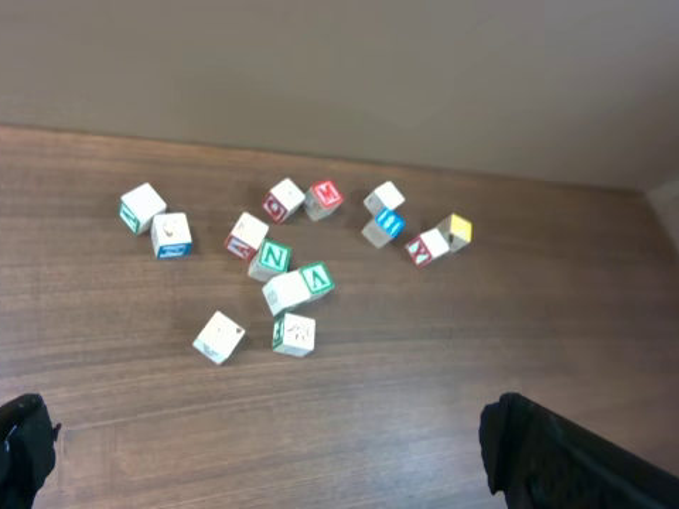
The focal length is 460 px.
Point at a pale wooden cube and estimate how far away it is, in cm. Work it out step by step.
Pixel: (218, 340)
Opposite edges: (207, 355), (232, 321)
Size in the image = √((232 − 207)² + (355 − 321)²) = 42 px
Actual size ≈ 3.6 cm
Distance from the camera = focal length × actual size / size in the image = 460 × 3.6 / 42 = 39.4 cm
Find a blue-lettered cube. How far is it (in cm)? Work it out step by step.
Pixel: (170, 233)
Opposite edges: (169, 214), (173, 257)
Size in the image = √((173 − 169)² + (257 − 214)²) = 43 px
Actual size ≈ 3.9 cm
Distance from the camera = focal length × actual size / size in the image = 460 × 3.9 / 43 = 41.7 cm
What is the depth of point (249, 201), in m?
0.495
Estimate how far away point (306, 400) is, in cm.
42.1
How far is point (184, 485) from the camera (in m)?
0.357
